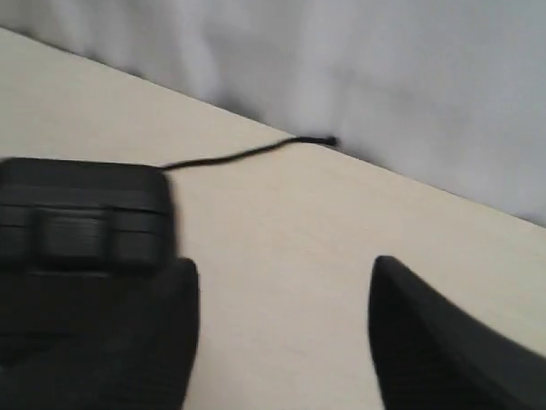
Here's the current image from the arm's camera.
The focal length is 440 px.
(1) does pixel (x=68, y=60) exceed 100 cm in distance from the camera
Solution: No.
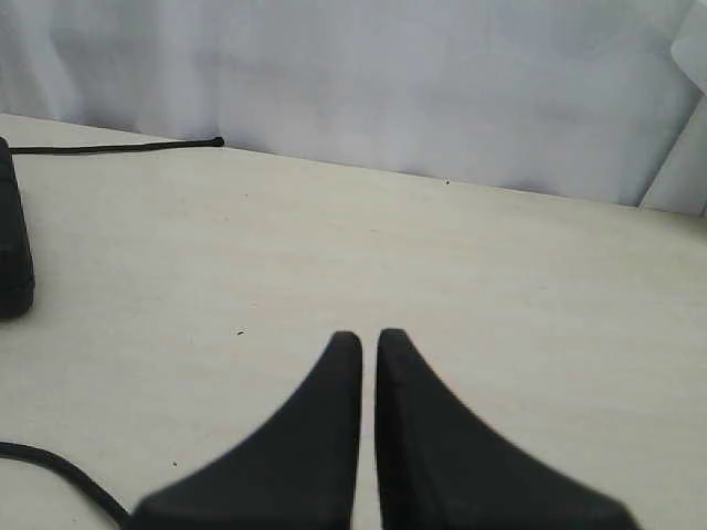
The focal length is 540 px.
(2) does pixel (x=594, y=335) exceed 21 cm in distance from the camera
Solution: Yes.
